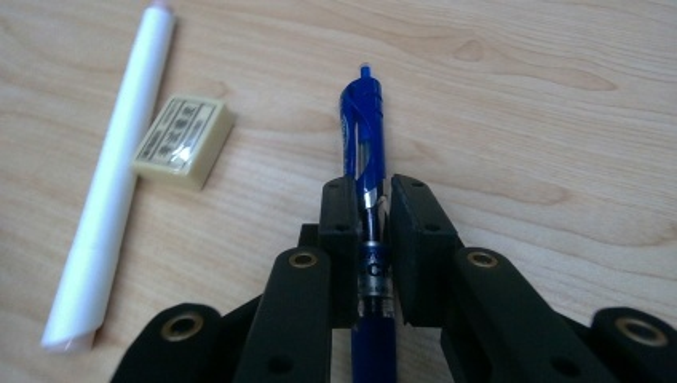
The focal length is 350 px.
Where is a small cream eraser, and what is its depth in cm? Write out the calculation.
Pixel: (182, 142)
Endpoints: (163, 183), (206, 97)
Span in pixels = √((206 - 163)² + (183 - 97)²) = 96 px
Real span ≈ 3.4 cm
Depth = focal length × real span / span in pixels = 350 × 3.4 / 96 = 12.4 cm
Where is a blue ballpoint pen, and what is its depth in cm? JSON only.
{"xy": [363, 130], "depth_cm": 10.9}
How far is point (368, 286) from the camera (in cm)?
8.5
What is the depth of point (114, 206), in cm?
11.0
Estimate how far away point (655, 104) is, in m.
0.13
